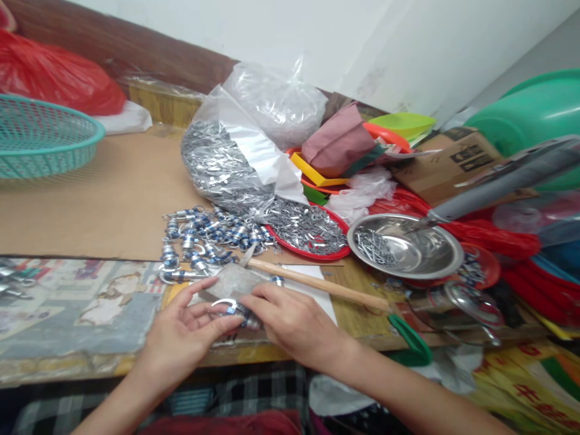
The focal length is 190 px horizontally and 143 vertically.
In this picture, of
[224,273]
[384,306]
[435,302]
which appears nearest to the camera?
[224,273]

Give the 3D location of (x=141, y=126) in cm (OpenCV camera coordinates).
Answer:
(-45.4, -37.3, 53.8)

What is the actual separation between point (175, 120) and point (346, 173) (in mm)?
652

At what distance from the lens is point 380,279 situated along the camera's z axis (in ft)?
1.472

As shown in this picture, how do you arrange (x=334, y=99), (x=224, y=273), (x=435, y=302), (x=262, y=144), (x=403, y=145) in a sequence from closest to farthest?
(x=224, y=273)
(x=435, y=302)
(x=262, y=144)
(x=403, y=145)
(x=334, y=99)

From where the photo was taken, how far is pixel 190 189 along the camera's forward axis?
46.3 cm

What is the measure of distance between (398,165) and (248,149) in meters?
0.390

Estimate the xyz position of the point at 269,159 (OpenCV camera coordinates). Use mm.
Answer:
(-49, -177, 442)

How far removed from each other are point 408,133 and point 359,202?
32.6 centimetres

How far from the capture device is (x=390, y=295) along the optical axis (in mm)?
421

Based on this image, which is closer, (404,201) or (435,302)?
(435,302)

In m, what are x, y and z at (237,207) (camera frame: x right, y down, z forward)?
(-0.113, -0.030, 0.399)

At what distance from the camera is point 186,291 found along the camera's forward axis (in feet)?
0.685

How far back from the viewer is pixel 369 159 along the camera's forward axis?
45.0 cm

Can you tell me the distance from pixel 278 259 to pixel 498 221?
62.4cm

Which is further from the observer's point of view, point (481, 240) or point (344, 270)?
point (481, 240)

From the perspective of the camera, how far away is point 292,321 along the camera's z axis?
6.81 inches

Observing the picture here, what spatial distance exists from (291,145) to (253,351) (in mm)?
623

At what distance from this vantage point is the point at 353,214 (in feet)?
1.776

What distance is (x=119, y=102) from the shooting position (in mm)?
482

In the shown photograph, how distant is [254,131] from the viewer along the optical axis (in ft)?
1.442

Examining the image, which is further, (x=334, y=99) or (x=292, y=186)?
(x=334, y=99)

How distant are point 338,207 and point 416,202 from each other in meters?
0.199
